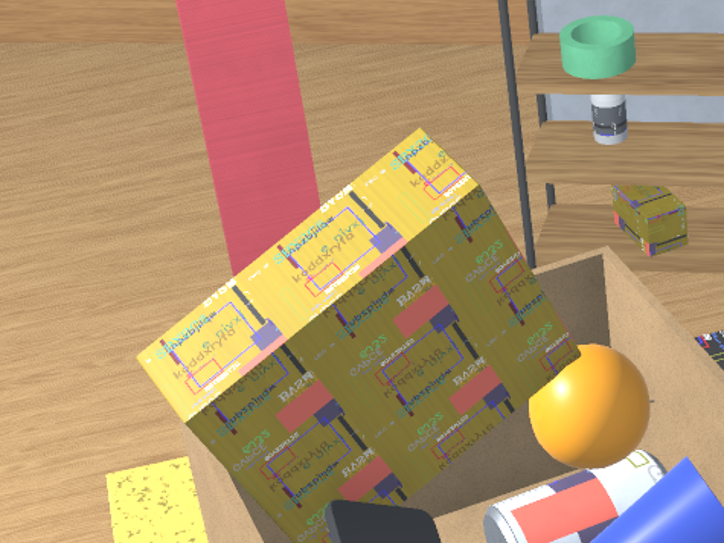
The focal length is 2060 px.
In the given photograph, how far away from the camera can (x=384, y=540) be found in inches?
46.56

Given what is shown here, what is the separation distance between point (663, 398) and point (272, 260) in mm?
305

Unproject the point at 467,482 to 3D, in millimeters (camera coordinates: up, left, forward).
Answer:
(-143, -71, 1396)

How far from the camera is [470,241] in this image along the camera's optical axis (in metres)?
1.137

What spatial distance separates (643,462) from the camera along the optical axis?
4.128 feet

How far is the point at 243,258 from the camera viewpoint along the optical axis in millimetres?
2605

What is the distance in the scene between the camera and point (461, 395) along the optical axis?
3.952 feet

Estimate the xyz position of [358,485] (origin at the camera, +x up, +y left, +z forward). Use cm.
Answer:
(-12.5, 0.2, 120.3)

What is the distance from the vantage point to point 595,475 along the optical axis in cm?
125.8

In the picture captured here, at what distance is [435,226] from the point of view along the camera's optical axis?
1.117 m

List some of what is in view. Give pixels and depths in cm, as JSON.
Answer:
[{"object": "box", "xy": [365, 345], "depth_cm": 114.1}]

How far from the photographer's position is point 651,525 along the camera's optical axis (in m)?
1.100
